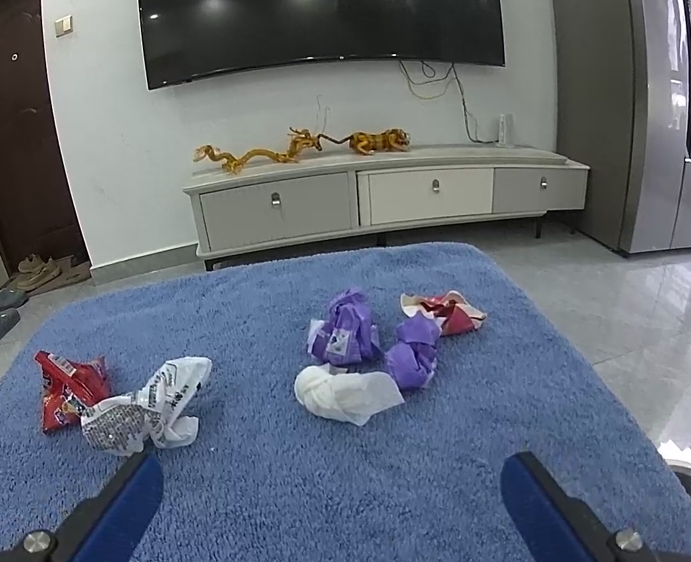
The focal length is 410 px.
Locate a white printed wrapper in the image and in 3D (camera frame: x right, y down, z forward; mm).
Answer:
(148, 416), at (-123, 81, 220)

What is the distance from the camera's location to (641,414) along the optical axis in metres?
0.78

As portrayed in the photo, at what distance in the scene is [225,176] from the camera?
143.1 cm

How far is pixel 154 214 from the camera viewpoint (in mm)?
1644

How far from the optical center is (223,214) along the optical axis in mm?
1429

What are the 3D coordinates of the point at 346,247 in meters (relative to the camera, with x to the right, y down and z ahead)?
(0.006, -0.145, 1.741)

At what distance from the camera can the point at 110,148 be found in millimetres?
1471

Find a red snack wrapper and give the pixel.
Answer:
[69,390]

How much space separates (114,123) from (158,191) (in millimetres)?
374

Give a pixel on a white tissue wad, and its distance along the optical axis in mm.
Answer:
(342, 394), 246 mm

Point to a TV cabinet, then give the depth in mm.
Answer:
[385,196], 1554 mm

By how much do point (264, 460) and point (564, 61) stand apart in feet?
7.38

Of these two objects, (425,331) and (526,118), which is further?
(526,118)

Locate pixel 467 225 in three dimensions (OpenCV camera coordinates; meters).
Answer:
(0.593, -0.280, 1.913)

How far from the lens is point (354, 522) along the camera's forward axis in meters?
0.19

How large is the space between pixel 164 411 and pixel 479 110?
1.94 meters

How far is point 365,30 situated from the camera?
1455 millimetres

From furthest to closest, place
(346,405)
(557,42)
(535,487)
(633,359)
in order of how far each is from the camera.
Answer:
(557,42) → (633,359) → (346,405) → (535,487)

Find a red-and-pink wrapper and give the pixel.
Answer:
[448, 311]

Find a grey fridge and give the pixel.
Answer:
(649, 110)

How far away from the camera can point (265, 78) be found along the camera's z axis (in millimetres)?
1509

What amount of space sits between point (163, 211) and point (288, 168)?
2.053 ft

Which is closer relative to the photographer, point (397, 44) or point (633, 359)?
point (633, 359)
